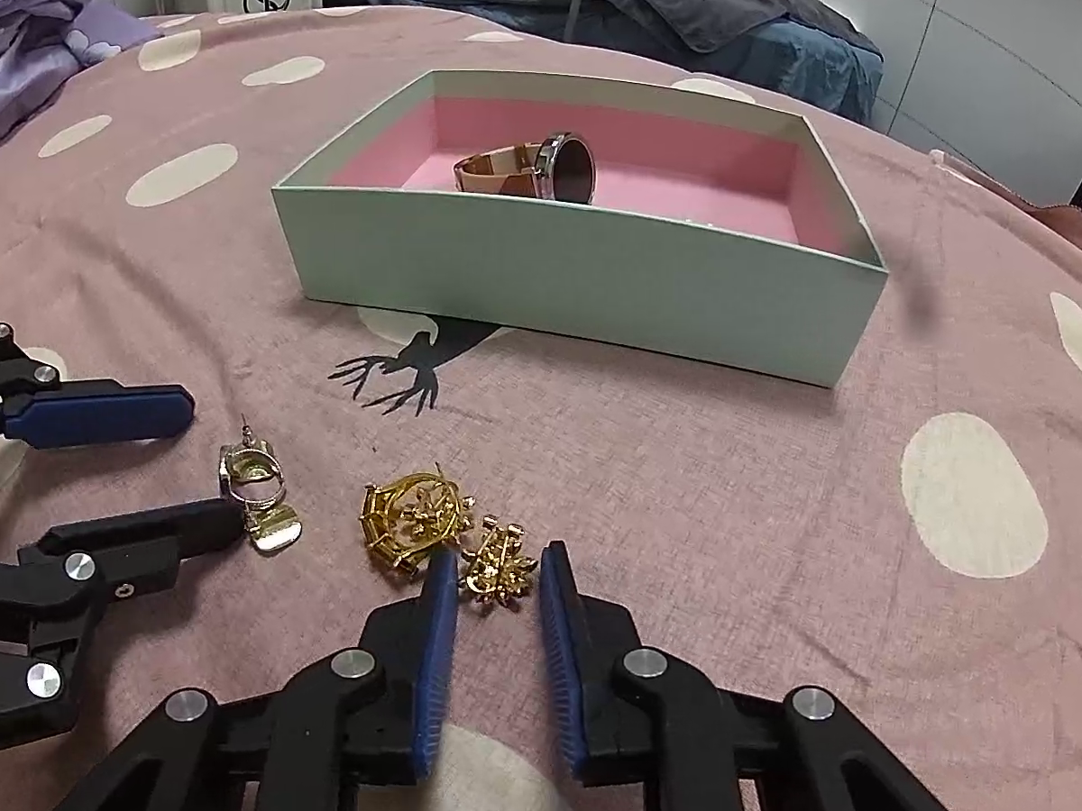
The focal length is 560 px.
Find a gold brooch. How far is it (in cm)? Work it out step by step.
Pixel: (420, 512)
Edges: (368, 549), (453, 482)
Apparent span = √((453 − 368)² + (549 − 482)²) = 108 px
True span ≈ 2.7 cm
Depth = focal length × true span ÷ apparent span = 560 × 2.7 ÷ 108 = 14.0 cm
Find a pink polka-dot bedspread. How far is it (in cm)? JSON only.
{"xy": [961, 536], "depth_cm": 12.2}
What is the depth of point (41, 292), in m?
0.190
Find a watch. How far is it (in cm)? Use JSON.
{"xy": [550, 170], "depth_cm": 20.3}
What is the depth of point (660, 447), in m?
0.151
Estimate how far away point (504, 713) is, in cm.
10.2
